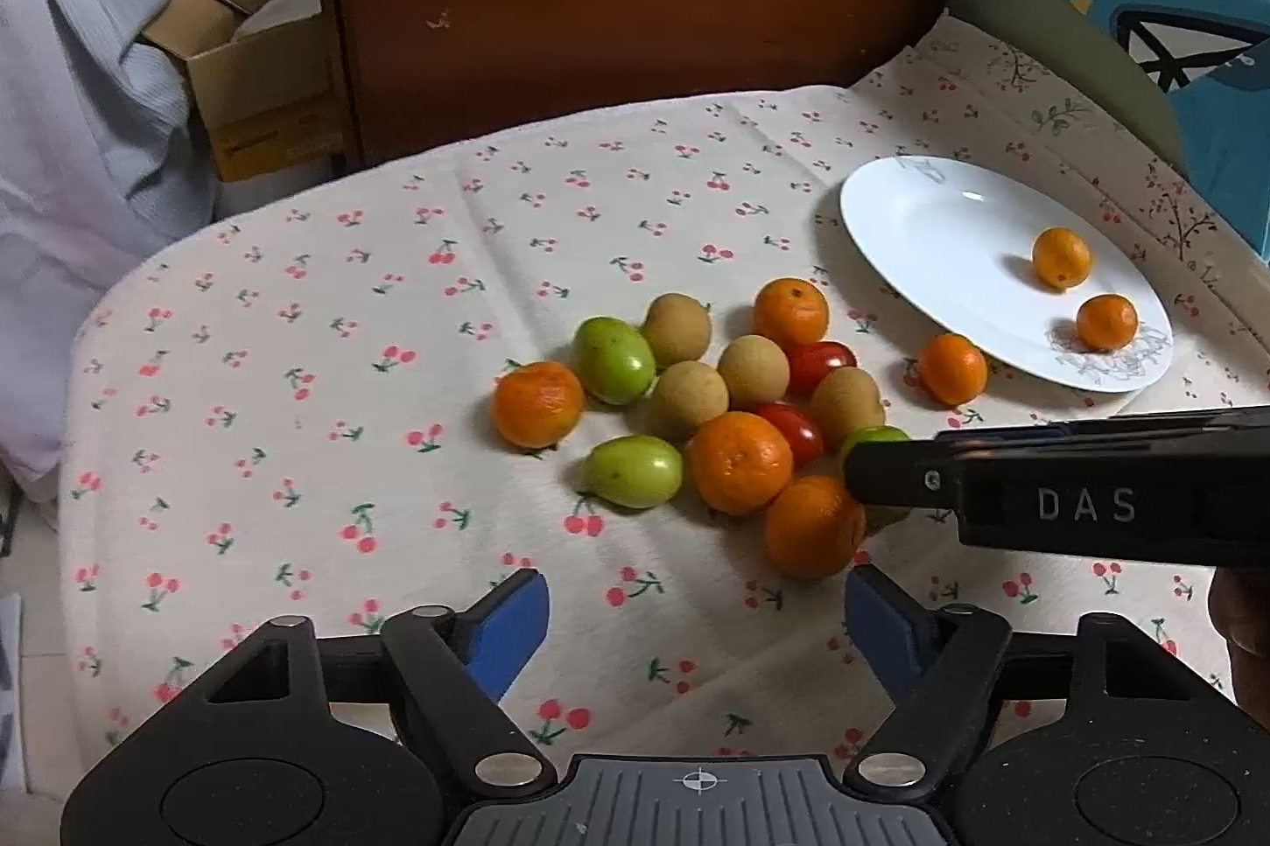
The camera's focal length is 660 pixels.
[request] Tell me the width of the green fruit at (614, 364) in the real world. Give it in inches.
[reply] About 1.1 in.
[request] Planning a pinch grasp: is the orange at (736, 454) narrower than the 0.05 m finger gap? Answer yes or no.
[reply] Yes.
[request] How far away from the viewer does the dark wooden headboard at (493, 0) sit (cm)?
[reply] About 33.1 cm.
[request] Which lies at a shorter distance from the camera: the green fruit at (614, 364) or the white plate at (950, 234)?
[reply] The green fruit.
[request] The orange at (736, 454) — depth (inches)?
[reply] About 8.0 in.
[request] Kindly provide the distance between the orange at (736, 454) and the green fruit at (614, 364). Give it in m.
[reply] About 0.057 m.
